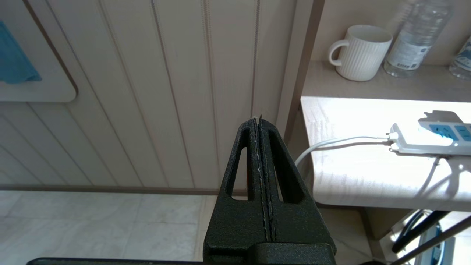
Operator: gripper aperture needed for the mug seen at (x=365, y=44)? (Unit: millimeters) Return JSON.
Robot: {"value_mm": 109}
